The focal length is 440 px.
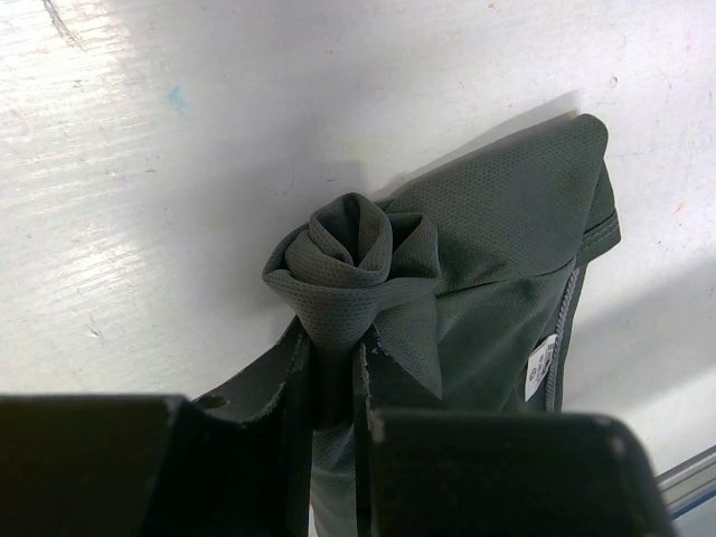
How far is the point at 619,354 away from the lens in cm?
25.6

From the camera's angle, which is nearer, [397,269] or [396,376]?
[396,376]

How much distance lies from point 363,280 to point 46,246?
9.5 centimetres

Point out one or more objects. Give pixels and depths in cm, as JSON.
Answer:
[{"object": "white label", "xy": [540, 365], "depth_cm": 22.1}]

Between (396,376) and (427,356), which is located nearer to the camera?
(396,376)

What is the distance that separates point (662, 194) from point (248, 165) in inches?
7.66

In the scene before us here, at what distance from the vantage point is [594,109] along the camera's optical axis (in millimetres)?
174

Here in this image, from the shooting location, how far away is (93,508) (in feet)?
0.095

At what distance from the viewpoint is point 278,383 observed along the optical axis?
85mm

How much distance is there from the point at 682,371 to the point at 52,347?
355mm

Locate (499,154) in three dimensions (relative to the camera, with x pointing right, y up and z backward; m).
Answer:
(0.053, 0.043, -0.161)

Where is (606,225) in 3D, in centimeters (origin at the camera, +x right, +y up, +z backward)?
(11.3, 2.1, -19.6)

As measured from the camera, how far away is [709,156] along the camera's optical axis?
20.8 cm

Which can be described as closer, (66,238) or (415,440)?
(415,440)

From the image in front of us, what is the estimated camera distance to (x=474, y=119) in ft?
0.518

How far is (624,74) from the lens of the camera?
0.171m

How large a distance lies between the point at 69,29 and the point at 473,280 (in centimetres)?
15.1

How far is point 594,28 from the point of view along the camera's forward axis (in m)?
0.158
